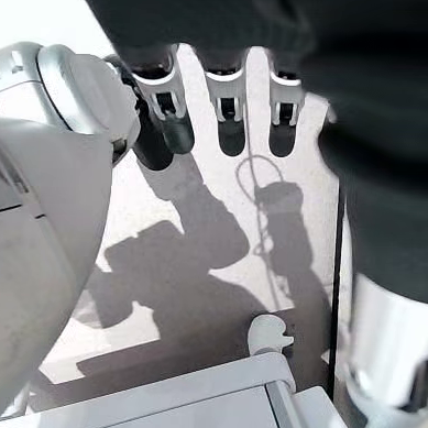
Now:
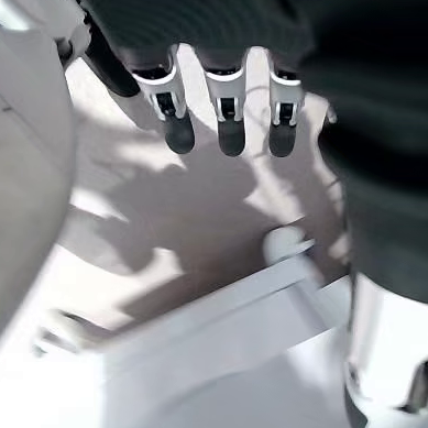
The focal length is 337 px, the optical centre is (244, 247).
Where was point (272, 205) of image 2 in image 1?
[261, 287]
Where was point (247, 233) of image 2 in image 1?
[232, 314]
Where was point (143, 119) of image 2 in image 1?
[159, 186]
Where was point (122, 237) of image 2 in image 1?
[105, 289]
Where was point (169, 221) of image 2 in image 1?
[157, 284]
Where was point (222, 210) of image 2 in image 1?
[212, 284]
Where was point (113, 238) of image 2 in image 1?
[96, 288]
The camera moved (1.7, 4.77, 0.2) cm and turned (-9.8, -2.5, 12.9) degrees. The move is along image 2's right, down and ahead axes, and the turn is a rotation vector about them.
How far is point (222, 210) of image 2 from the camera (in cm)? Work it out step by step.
Match in image 1: (212, 284)
Lens distortion: small
Corrected for the turn = (212, 284) rotated by (9.8, 2.5, -12.9) degrees = (229, 231)
Parallax in y = 231 - 210 = 21 px
Pixels from centre = 231 - 247 = -16 px
Depth = (focal length · move down - pixels from centre · move ahead) / parallax = (337 · 4.77 - (-16) · 0.2) / 21 = (1607.49 - (-3.2)) / 21 = 1610.69 / 21 = 76.7 cm
